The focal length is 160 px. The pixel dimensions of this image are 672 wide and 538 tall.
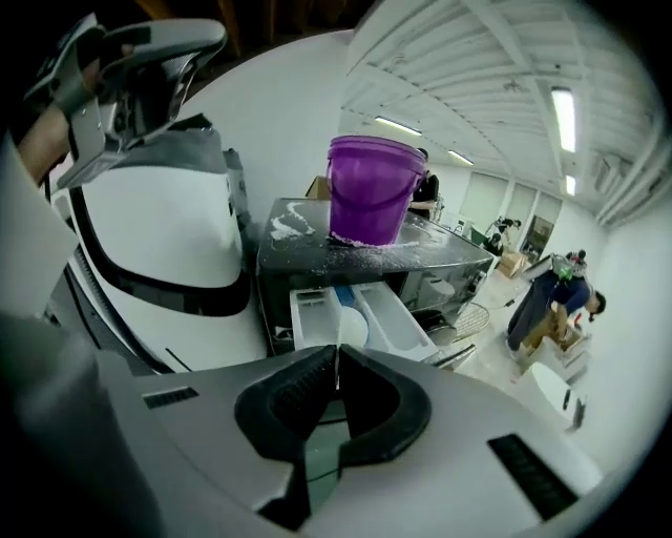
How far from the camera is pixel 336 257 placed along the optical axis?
8.72 inches

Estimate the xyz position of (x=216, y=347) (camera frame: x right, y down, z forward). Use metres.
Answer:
(-0.340, 0.224, 0.351)

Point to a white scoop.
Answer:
(351,329)

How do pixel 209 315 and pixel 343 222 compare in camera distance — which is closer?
pixel 343 222

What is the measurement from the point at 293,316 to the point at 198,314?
0.314m

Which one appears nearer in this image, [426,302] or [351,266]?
[351,266]

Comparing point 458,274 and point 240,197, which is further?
point 240,197

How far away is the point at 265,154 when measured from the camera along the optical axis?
1124mm

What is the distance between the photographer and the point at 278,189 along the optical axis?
4.342 ft

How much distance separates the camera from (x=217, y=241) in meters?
0.322

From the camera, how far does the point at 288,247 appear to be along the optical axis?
231mm

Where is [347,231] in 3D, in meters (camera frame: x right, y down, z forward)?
(0.015, -0.061, 0.265)

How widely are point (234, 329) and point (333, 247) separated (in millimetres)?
405

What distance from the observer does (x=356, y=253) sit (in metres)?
0.239

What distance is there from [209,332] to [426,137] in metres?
5.424

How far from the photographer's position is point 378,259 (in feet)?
0.759

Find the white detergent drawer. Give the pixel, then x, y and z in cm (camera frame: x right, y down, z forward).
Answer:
(394,315), at (8.2, 7.1, 21.8)

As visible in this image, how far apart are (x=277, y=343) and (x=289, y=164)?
1.500 meters

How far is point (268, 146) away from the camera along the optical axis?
43.19 inches
